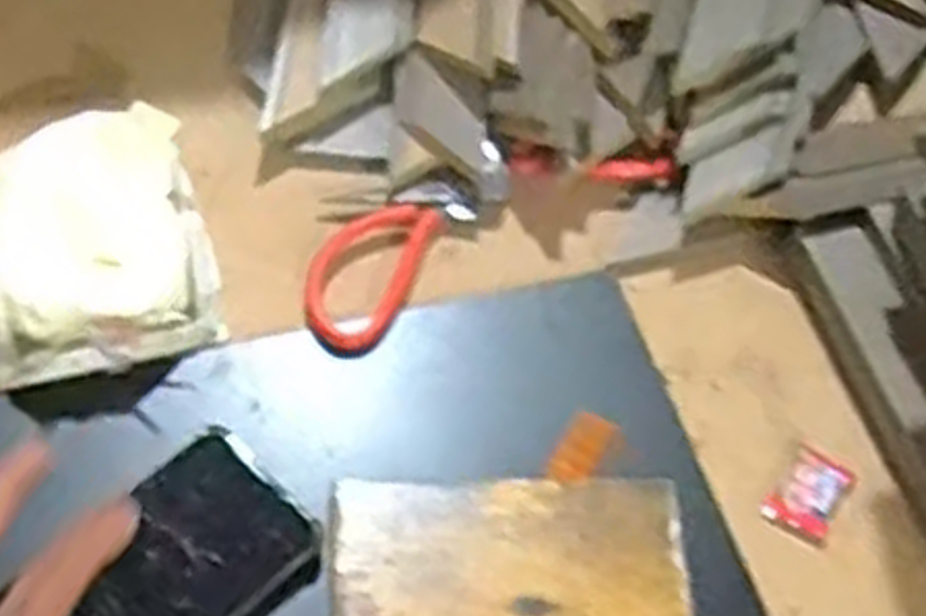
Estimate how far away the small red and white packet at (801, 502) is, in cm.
63.6
